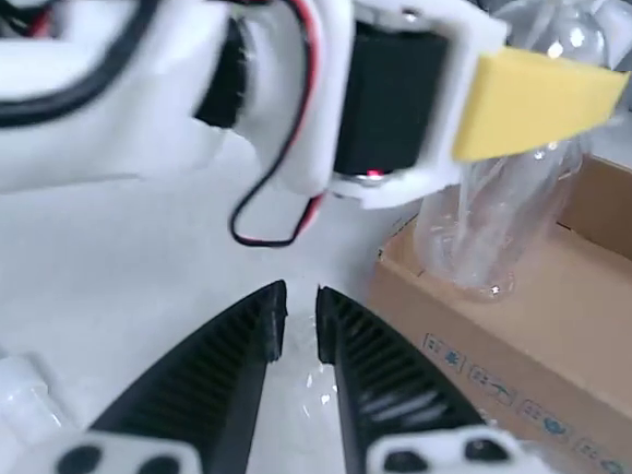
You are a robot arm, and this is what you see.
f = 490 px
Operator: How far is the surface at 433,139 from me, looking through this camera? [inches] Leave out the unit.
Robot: 4.3
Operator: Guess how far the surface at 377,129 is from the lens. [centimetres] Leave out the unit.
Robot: 10.4
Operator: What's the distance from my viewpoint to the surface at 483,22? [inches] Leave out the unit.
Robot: 3.7
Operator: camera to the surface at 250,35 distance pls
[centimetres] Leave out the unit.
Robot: 10.2
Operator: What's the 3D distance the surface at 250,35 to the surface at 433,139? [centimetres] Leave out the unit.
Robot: 4.5
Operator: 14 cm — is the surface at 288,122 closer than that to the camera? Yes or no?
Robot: yes
